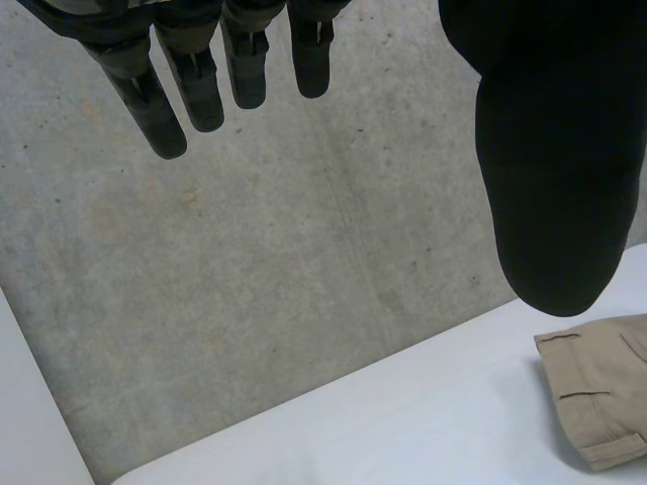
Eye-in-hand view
Query: Which is farther from the spot the photo was taken from, point [435, 317] or point [246, 133]?
Result: Comparing point [435, 317] with point [246, 133], the object at greater depth is point [435, 317].
Query: Estimate depth: point [404, 171]. Measure in millimetres.
Result: The distance between the camera and point [404, 171] comes out to 757mm.
Query: Please determine how far apart point [246, 133] and point [276, 121] are. Measure in millimetres.
Result: Point [276, 121] lies at a distance from point [246, 133] of about 58mm.
Query: Is point [80, 85] or point [382, 101] the nearer one?
Result: Of the two, point [80, 85] and point [382, 101], the one nearest the camera is point [80, 85].
Query: Camera distance of point [549, 420]? Measure in millimetres.
Result: From the lens, point [549, 420] is about 471mm away.
